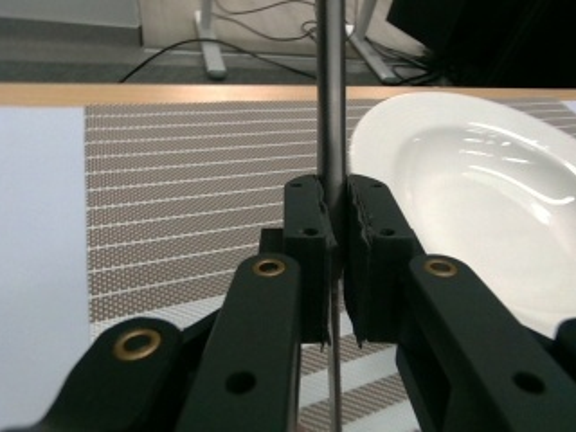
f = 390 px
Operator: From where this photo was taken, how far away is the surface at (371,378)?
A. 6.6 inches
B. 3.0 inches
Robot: A. 6.6 inches
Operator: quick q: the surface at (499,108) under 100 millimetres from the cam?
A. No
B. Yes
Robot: A. No
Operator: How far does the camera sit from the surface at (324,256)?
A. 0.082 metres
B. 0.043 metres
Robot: A. 0.082 metres
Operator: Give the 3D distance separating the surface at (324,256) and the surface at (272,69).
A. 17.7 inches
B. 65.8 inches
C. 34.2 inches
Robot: B. 65.8 inches
